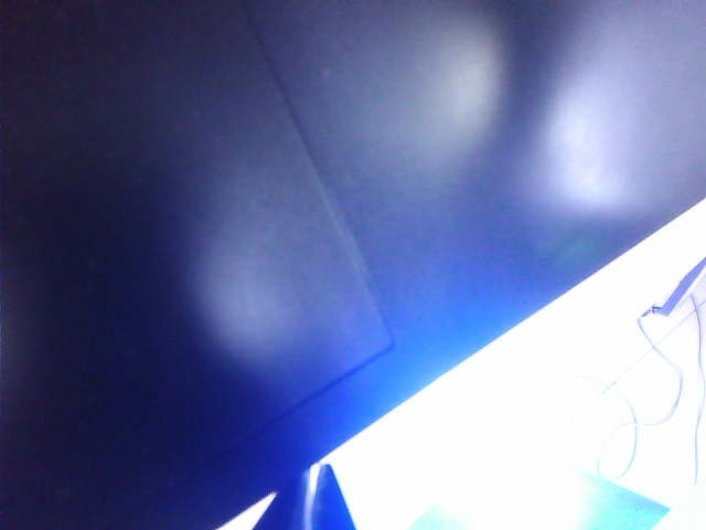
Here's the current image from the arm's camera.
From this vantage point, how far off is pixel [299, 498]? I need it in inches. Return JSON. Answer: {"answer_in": 3.3}
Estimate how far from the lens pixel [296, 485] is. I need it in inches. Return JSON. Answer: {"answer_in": 3.4}
